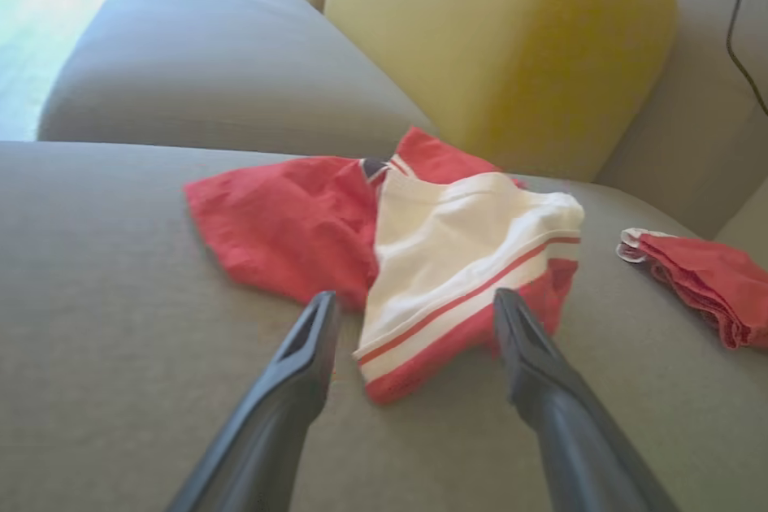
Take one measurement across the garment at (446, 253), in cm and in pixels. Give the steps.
Physical size ≈ 17.5 cm
Edge pixels: (277, 293), (580, 223)
Apparent size = √((580 - 277)² + (293 - 223)²) = 311 px
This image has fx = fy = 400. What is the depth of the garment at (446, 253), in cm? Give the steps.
Distance = focal length · physical size / apparent size = 400 · 17.5 / 311 = 22.5 cm
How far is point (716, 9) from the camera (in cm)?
60.2
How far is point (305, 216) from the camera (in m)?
0.244
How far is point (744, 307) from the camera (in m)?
0.336
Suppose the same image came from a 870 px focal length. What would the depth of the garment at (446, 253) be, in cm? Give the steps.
Distance = focal length · physical size / apparent size = 870 · 17.5 / 311 = 49.0 cm
